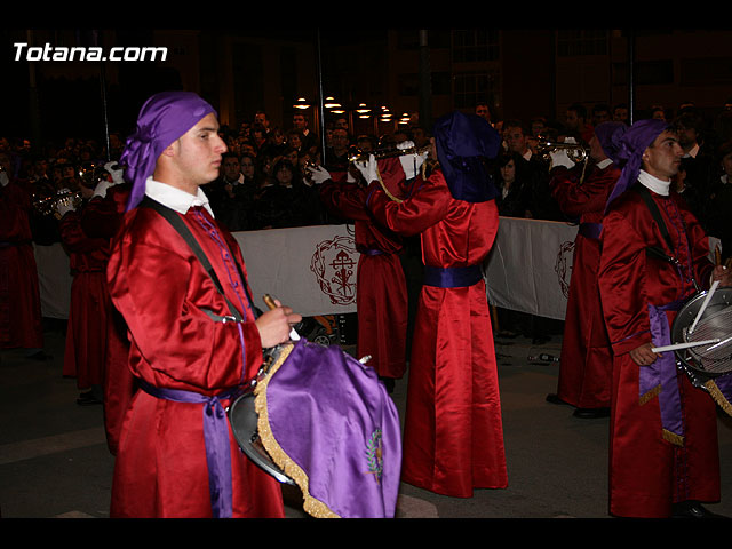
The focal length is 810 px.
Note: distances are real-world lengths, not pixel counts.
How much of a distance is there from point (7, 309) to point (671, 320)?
22.5 feet

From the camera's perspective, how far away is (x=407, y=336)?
7.98m

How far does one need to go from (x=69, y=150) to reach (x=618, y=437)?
586 inches

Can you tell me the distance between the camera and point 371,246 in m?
6.86

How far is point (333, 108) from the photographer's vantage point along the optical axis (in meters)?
33.8

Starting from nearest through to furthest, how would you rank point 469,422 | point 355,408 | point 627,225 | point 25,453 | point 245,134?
point 355,408 < point 627,225 < point 469,422 < point 25,453 < point 245,134

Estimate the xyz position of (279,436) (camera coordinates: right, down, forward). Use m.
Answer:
(-0.28, 0.52, 2.59)

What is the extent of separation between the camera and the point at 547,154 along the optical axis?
7.84 m

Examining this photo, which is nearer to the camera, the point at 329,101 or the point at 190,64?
the point at 190,64

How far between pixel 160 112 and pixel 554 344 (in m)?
6.52

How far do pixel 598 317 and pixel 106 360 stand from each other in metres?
3.54

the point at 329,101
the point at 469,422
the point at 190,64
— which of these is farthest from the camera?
the point at 329,101

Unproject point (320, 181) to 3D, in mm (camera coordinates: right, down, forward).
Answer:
(-500, -1031, 8938)

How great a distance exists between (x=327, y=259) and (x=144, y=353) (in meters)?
5.93

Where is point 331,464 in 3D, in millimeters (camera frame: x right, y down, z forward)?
(-109, 596, 2529)

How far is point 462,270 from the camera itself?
4.73 meters

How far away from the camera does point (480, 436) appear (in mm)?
4820

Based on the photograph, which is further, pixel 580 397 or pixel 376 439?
pixel 580 397

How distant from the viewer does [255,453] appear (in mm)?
2686

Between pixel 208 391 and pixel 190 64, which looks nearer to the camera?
pixel 208 391

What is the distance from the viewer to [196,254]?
266cm

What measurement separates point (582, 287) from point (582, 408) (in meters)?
0.92

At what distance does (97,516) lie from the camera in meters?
4.71
